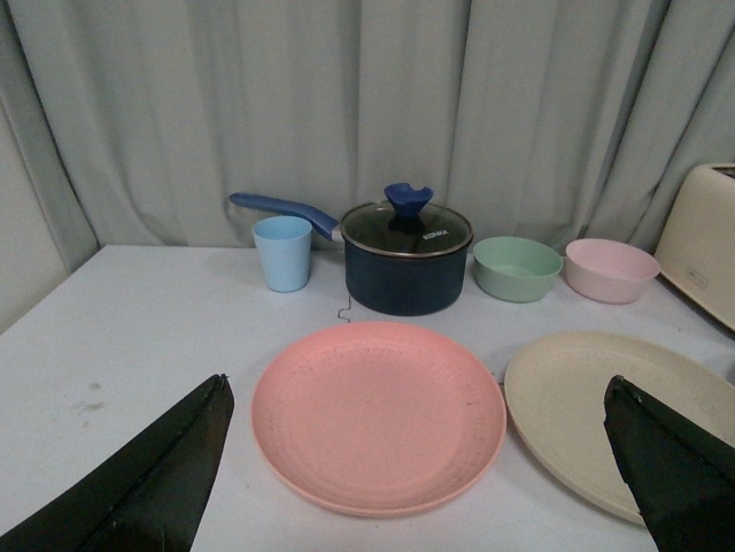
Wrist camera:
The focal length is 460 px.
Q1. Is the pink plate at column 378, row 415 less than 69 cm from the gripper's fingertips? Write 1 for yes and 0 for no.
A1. 1

